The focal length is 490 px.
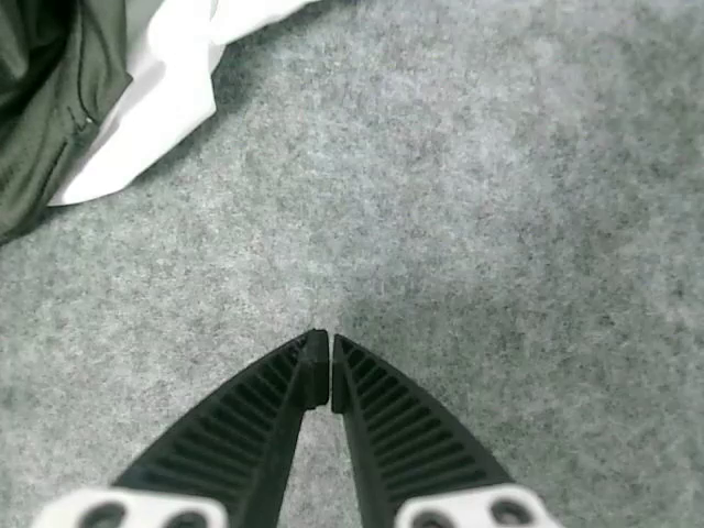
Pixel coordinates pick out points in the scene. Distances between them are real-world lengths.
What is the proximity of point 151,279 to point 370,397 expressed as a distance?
80mm

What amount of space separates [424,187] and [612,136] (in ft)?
0.172

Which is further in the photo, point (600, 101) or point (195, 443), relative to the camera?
point (600, 101)

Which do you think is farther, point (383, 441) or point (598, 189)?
point (598, 189)

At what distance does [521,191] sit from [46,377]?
14.8 centimetres

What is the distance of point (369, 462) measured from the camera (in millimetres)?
85

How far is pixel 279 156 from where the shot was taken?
0.478ft

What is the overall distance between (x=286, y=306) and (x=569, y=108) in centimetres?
9.6

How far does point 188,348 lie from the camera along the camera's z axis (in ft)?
0.470

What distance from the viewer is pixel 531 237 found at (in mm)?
136

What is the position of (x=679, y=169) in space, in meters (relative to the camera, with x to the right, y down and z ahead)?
(0.085, -0.025, 0.133)

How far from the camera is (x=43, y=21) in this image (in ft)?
0.473

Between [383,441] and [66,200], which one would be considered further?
[66,200]

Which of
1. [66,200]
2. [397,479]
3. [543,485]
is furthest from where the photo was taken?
[66,200]

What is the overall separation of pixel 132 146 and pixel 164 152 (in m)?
0.011

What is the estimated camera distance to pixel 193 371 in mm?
142

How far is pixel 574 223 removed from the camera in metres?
0.135

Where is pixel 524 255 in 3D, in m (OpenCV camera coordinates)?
(0.044, -0.002, 0.135)

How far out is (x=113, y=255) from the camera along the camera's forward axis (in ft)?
0.487

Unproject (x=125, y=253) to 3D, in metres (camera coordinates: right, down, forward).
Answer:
(-0.070, -0.003, 0.148)

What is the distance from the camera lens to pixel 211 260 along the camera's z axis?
14.5 cm

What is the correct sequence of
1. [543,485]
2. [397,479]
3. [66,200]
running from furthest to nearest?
[66,200]
[543,485]
[397,479]

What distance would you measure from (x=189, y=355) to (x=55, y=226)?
0.192 feet
